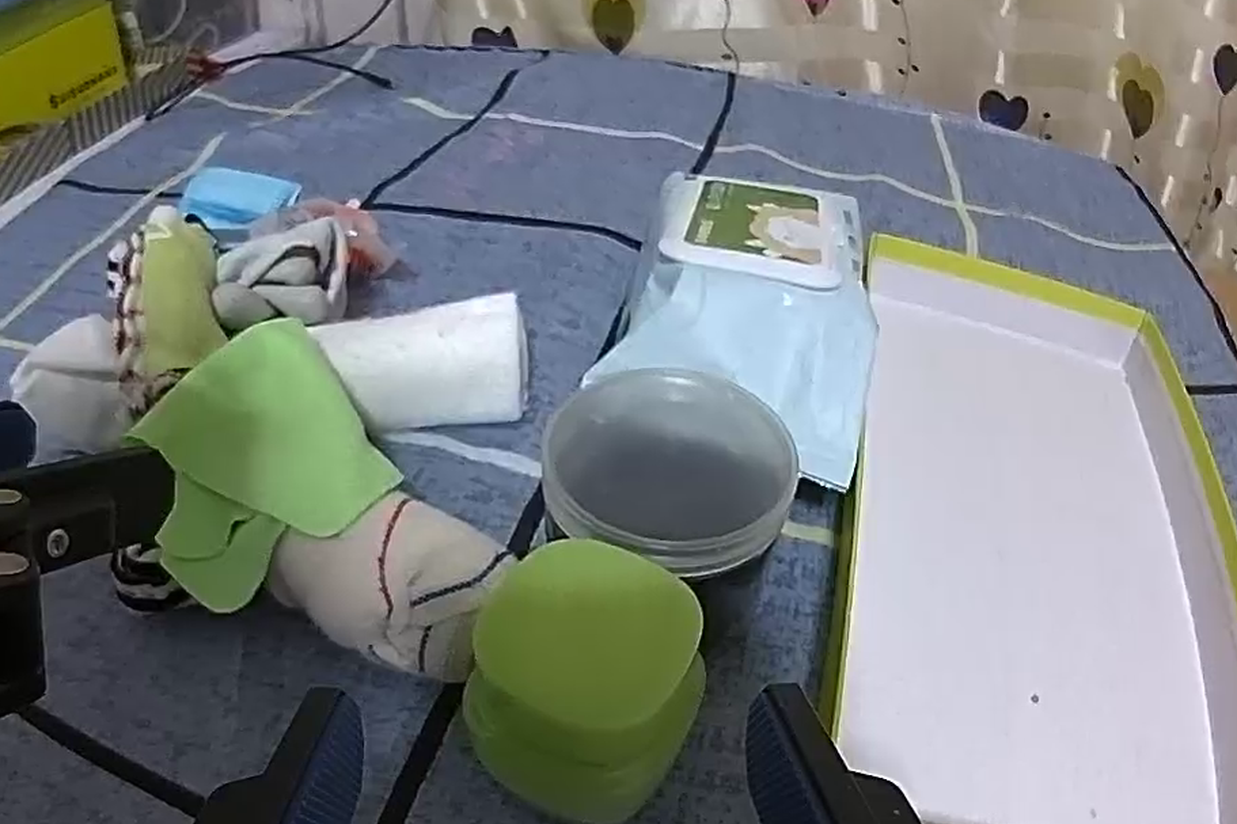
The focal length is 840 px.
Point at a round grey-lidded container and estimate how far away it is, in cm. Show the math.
Position in the image: (675, 467)
Endpoints: (550, 423), (790, 508)
Size in the image = sqrt((790 - 550)^2 + (508 - 423)^2) = 255 px
Physical size ≈ 7.0 cm
Depth = focal length * physical size / size in the image = 840 * 7.0 / 255 = 23.1 cm
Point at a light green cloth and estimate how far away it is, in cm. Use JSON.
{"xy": [268, 450], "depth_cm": 23.9}
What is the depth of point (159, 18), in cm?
67.6
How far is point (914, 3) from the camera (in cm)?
59.0
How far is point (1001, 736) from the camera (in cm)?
21.7
